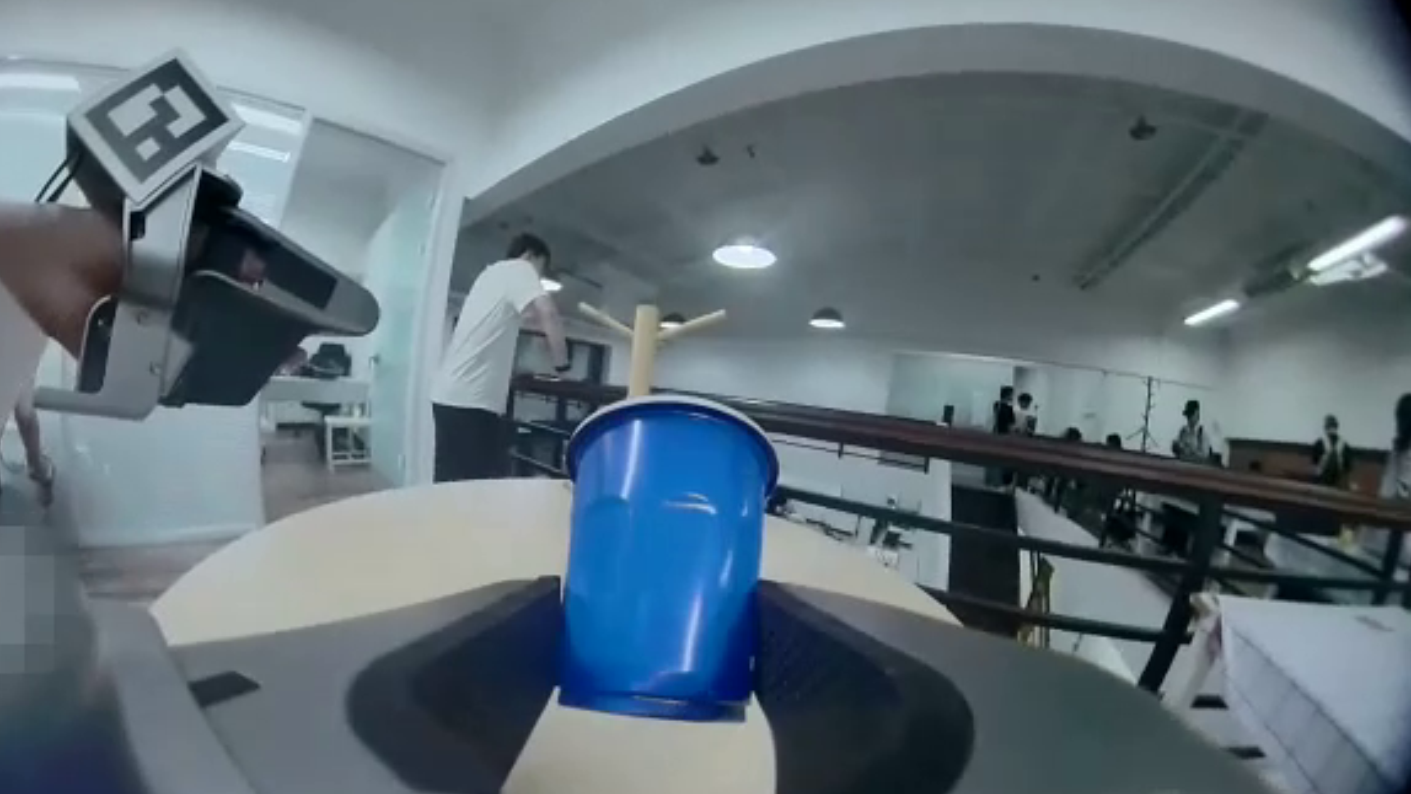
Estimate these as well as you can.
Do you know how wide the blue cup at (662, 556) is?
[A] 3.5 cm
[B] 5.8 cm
B
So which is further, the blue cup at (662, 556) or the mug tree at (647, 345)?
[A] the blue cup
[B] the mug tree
B
